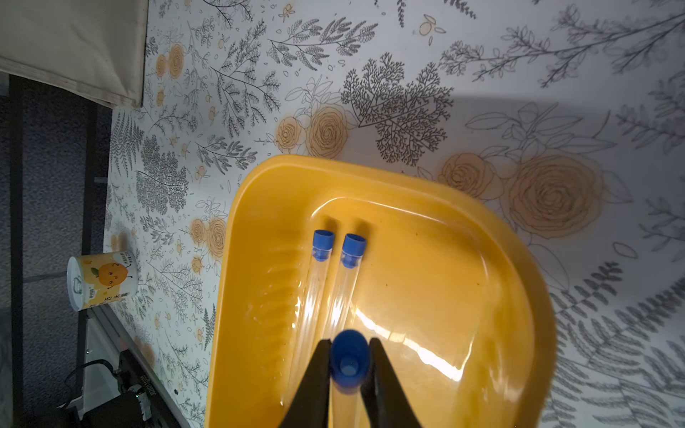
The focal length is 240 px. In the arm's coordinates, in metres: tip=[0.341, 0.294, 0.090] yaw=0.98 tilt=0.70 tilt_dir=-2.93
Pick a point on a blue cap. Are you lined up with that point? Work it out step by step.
Blue cap: at (350, 352)
Going straight down, the gripper lands at: (347, 352)
Offset right in the picture ≈ 0.006 m
Offset up in the picture ≈ 0.005 m
Picture right, in the arm's axes = (cos(yaw), sin(yaw)) = (cos(0.98), sin(0.98)) = (0.557, 0.830)
Picture up, in the arm's axes = (-sin(yaw), cos(yaw)) = (-0.830, 0.557)
Move = offset right × picture right + offset up × picture up = 0.006 × (0.557, 0.830) + 0.005 × (-0.830, 0.557) = (-0.001, 0.008) m
Goal = tip + move = (0.341, 0.294) + (-0.001, 0.008) = (0.340, 0.302) m
Length of the move = √((-0.001)² + 0.008²) = 0.008 m
Lined up (within 0.02 m)? 0.008 < 0.02, so yes
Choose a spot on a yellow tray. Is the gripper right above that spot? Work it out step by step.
Yellow tray: at (450, 297)
Going straight down, the gripper lands at: (347, 352)
Offset right in the picture ≈ 0.029 m
Offset up in the picture ≈ 0.006 m
Picture right, in the arm's axes = (cos(yaw), sin(yaw)) = (cos(0.98), sin(0.98)) = (0.557, 0.830)
Picture up, in the arm's axes = (-sin(yaw), cos(yaw)) = (-0.830, 0.557)
Move = offset right × picture right + offset up × picture up = 0.029 × (0.557, 0.830) + 0.006 × (-0.830, 0.557) = (0.011, 0.027) m
Goal = tip + move = (0.341, 0.294) + (0.011, 0.027) = (0.352, 0.321) m
Length of the move = √(0.011² + 0.027²) = 0.029 m
Lined up (within 0.02 m)? 0.029 ≥ 0.02, so no
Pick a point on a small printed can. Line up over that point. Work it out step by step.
Small printed can: at (101, 275)
Going straight down, the gripper lands at: (347, 352)
Offset right in the picture ≈ -0.435 m
Offset up in the picture ≈ -0.032 m, ignoring height (the point only appears above the landing spot because of the viewpoint)
Picture right, in the arm's axes = (cos(yaw), sin(yaw)) = (cos(0.98), sin(0.98)) = (0.557, 0.830)
Picture up, in the arm's axes = (-sin(yaw), cos(yaw)) = (-0.830, 0.557)
Move = offset right × picture right + offset up × picture up = -0.435 × (0.557, 0.830) + (-0.032) × (-0.830, 0.557) = (-0.216, -0.379) m
Goal = tip + move = (0.341, 0.294) + (-0.216, -0.379) = (0.125, -0.085) m
Length of the move = √((-0.216)² + (-0.379)²) = 0.436 m
Lined up before the move (within 0.02 m)? 0.436 ≥ 0.02, so no
